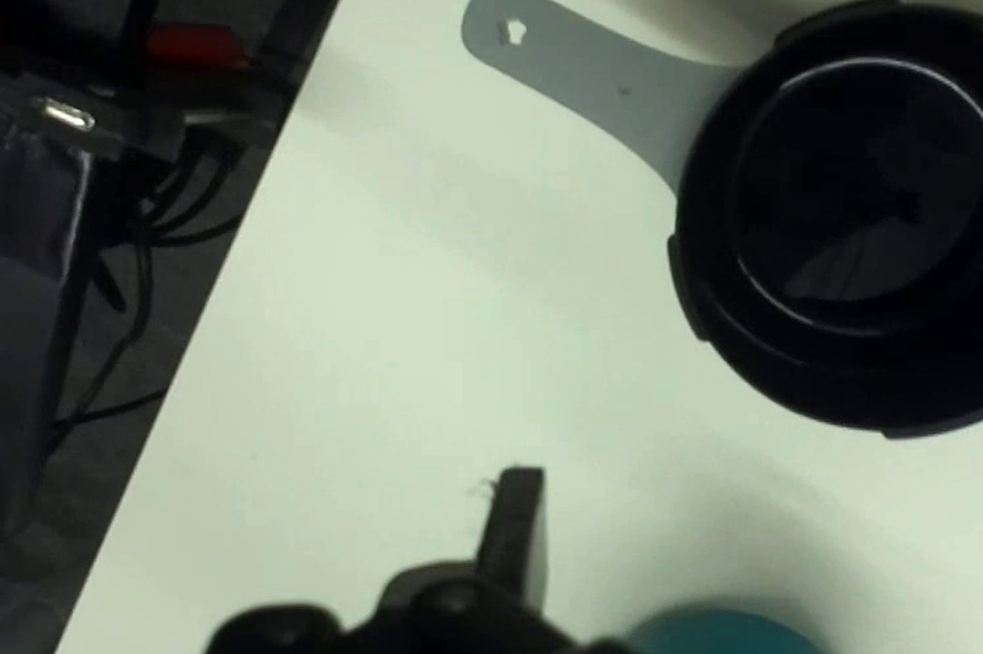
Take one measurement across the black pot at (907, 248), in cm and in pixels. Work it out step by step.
Physical span ≈ 10.8 cm
Opposite edges: (803, 412), (824, 12)
Span in pixels = sqrt((824 - 803)^2 + (412 - 12)^2) = 401 px
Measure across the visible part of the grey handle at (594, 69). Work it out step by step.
Physical span ≈ 7.2 cm
Opposite edges: (468, 2), (701, 126)
Span in pixels = sqrt((701 - 468)^2 + (126 - 2)^2) = 264 px
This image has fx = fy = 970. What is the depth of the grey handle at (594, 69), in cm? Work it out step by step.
Depth = focal length * physical span / span in pixels = 970 * 7.2 / 264 = 26.5 cm
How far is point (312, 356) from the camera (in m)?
0.39
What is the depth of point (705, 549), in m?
0.39
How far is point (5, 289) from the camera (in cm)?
35.5
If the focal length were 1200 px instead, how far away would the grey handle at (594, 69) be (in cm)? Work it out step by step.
Depth = focal length * physical span / span in pixels = 1200 * 7.2 / 264 = 32.7 cm
